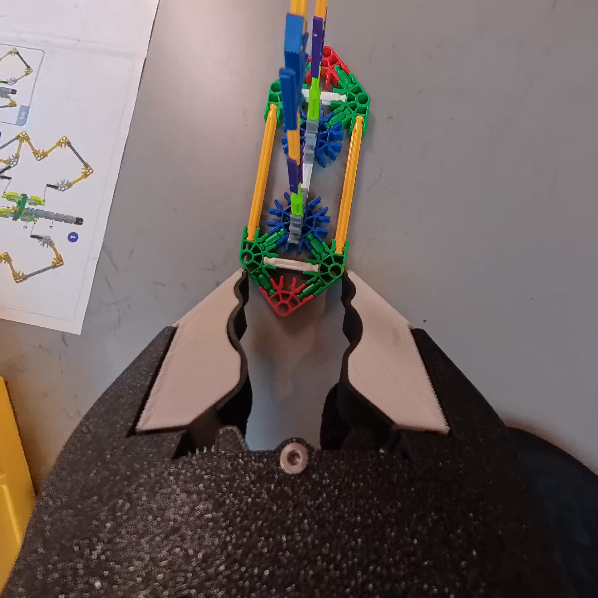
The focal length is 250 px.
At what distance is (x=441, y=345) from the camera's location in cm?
15.0

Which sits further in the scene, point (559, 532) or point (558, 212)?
point (558, 212)

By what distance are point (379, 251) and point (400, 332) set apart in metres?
0.08

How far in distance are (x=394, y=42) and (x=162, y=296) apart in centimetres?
22.1

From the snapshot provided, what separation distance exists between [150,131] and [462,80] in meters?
0.20

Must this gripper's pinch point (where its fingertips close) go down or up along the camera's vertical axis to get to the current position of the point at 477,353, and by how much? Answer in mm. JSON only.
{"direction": "down", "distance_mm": 47}

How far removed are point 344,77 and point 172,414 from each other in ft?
0.65

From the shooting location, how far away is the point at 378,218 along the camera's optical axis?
156 mm

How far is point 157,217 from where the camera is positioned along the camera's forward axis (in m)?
0.16

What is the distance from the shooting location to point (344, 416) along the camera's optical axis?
78 millimetres

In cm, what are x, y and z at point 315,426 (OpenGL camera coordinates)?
(1.0, -7.7, -15.1)

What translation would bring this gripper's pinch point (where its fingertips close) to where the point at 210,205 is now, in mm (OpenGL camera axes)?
(-57, 46, -9)

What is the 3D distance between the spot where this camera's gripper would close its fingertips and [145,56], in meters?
0.18

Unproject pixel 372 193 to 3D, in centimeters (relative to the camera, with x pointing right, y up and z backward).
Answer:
(4.6, 6.6, -15.7)

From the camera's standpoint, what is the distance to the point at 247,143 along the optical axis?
16.2 cm

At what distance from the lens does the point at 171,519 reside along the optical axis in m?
0.04

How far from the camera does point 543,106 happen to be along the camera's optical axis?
15.5 centimetres

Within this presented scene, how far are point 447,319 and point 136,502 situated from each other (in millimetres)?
161

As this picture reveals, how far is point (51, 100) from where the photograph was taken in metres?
0.17

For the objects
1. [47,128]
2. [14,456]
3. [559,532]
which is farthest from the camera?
[47,128]

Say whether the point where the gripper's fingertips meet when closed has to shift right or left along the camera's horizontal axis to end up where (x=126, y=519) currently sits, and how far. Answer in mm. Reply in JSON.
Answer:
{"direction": "left", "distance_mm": 30}

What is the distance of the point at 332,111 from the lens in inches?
6.15

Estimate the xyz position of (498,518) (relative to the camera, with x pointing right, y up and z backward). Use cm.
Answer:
(3.7, -4.1, -4.7)

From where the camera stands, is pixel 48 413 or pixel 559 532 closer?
pixel 559 532

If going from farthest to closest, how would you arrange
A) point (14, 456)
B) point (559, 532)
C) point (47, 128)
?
1. point (47, 128)
2. point (14, 456)
3. point (559, 532)

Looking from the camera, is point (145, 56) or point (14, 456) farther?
point (145, 56)

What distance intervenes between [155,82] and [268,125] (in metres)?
0.09
